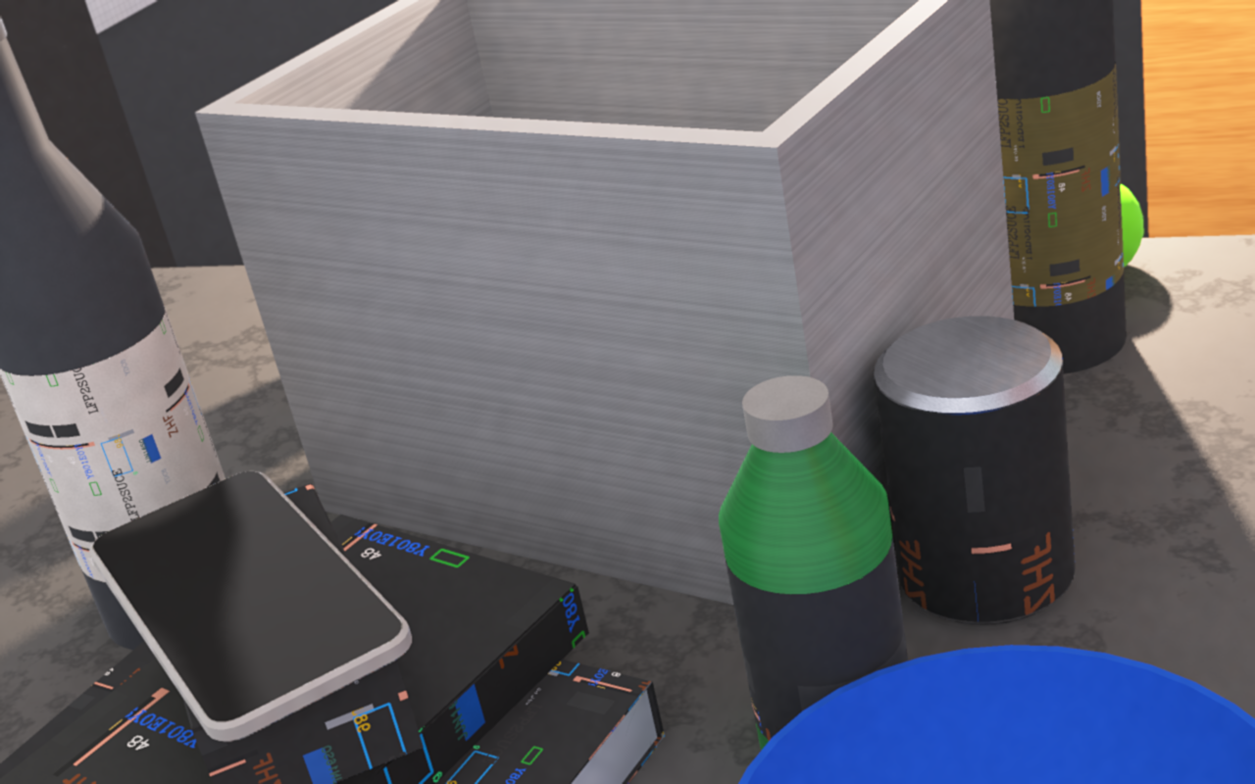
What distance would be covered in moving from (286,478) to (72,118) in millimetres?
2092

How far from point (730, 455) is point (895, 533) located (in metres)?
0.079

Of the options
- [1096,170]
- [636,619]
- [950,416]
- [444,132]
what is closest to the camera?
[950,416]

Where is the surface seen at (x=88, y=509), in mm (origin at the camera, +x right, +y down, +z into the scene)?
(-240, 52, 753)

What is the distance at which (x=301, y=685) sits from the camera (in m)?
0.566

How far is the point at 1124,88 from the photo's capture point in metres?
3.152

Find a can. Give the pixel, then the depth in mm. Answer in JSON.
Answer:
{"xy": [978, 467], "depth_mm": 657}

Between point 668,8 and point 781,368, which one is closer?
point 781,368

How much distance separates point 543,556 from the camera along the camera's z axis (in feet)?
2.612

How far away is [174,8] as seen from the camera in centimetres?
498.7

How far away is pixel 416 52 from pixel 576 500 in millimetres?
261

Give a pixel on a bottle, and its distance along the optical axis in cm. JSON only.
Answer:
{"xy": [807, 557], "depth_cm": 58.2}

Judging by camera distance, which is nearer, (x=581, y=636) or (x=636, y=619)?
(x=581, y=636)

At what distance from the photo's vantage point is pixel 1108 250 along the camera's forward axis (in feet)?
2.742

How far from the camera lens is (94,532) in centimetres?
76.0

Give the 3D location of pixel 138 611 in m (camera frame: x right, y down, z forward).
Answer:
(-0.180, 0.081, 0.623)

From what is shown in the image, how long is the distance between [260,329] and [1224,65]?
3.804 feet

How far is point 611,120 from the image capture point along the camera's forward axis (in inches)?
34.84

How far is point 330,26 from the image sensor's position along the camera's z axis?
4.504 metres
